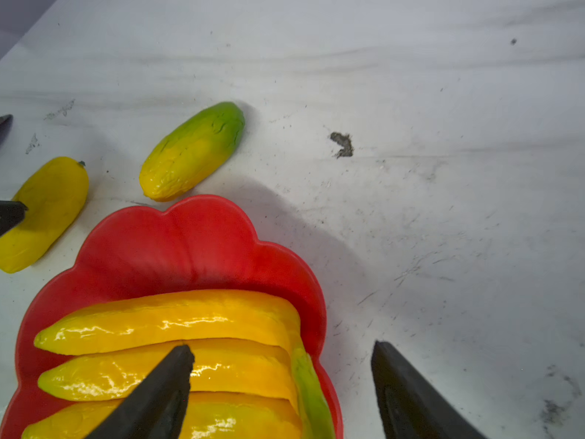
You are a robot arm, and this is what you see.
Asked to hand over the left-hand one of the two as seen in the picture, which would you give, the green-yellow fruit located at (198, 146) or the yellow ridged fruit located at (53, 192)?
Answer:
the yellow ridged fruit
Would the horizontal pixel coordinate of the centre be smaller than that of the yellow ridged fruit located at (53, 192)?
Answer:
no
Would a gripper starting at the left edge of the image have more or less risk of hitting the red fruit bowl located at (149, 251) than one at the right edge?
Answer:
more
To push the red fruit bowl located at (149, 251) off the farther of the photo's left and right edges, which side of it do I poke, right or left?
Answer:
left
